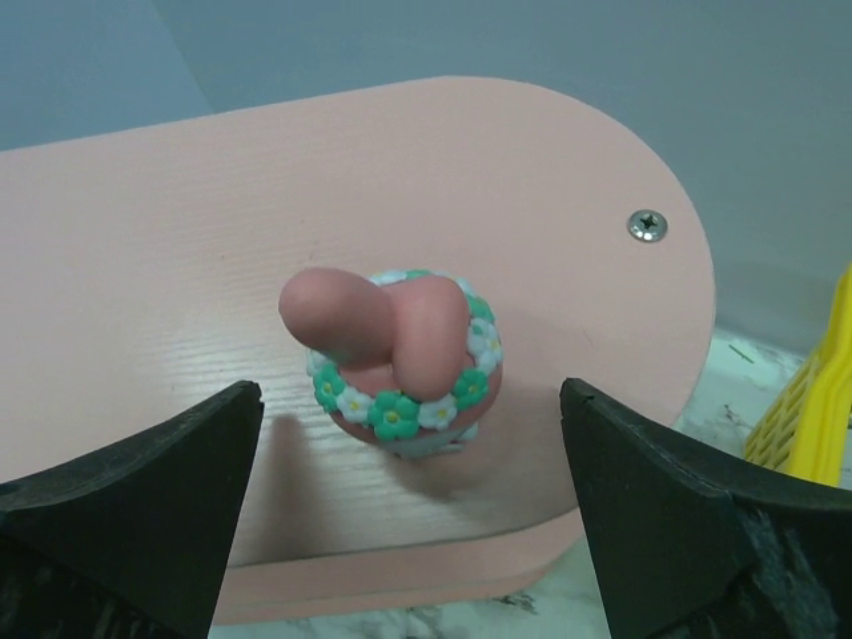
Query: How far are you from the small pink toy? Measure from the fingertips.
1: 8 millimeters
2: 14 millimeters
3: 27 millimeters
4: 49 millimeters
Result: 4: 49 millimeters
